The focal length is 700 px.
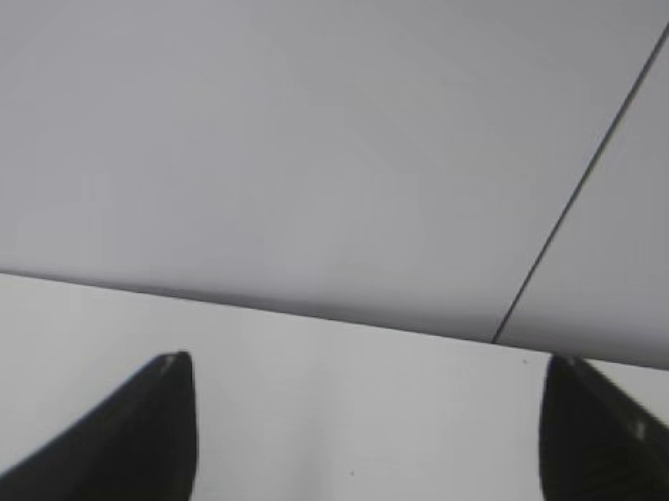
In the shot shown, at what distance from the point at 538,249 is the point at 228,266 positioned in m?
0.133

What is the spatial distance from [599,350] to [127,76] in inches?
10.00

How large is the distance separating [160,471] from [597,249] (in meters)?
0.236

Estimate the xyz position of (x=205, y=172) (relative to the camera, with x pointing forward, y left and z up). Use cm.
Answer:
(26.4, 4.9, 2.9)

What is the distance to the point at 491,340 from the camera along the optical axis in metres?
0.343

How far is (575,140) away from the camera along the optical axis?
250mm

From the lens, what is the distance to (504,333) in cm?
33.9

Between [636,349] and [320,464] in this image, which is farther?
[636,349]

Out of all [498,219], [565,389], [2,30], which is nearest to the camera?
[565,389]

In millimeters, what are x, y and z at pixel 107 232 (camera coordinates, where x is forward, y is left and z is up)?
(290, 93, 7)

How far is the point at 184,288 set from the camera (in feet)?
1.037

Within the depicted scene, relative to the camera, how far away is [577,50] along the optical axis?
0.222 m

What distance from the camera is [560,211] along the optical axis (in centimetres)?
27.7

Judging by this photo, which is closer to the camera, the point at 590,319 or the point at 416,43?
the point at 416,43

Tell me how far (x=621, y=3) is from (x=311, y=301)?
0.179 meters

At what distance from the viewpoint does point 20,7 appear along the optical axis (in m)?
0.214

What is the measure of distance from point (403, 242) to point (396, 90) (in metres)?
0.077

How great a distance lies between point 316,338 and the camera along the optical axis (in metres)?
0.298

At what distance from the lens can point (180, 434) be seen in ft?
0.366

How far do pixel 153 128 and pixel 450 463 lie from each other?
16.7cm

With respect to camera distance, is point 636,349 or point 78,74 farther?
point 636,349

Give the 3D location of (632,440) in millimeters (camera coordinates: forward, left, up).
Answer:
(90, -38, -24)

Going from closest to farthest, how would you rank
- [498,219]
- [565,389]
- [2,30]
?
[565,389]
[2,30]
[498,219]
